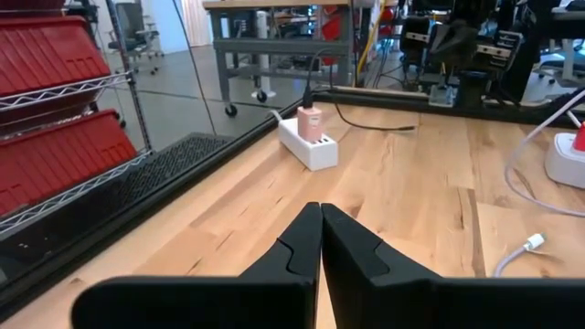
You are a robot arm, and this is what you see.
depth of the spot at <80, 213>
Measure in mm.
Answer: 610 mm.
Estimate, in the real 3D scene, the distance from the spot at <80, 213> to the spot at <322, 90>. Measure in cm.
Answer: 63.4 cm.
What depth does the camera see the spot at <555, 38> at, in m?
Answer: 0.855 m.
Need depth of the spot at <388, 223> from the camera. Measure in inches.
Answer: 13.8 in.
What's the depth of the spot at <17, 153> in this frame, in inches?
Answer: 35.9 in.
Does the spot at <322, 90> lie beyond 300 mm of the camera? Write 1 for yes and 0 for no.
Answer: 1
